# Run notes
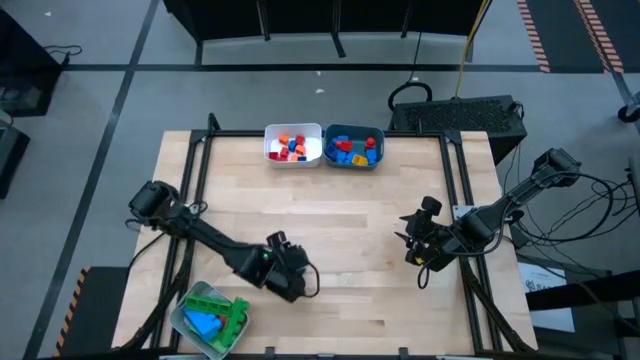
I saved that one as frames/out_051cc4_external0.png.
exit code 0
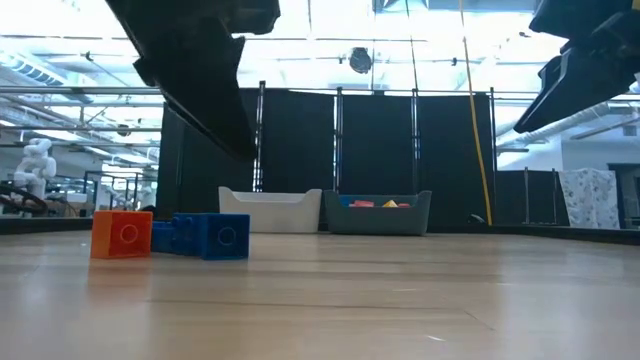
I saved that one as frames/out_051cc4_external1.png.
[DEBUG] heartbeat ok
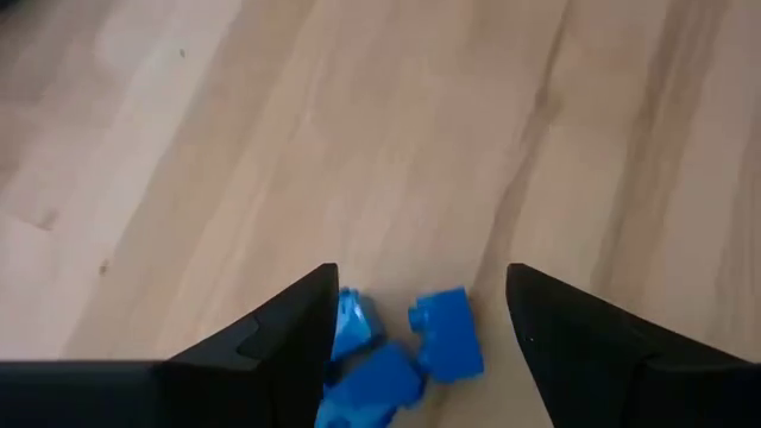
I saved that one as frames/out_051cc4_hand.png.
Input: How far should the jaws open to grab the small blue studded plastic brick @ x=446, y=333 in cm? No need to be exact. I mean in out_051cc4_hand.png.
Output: 2
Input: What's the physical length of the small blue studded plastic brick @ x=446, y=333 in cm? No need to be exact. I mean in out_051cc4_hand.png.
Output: 3
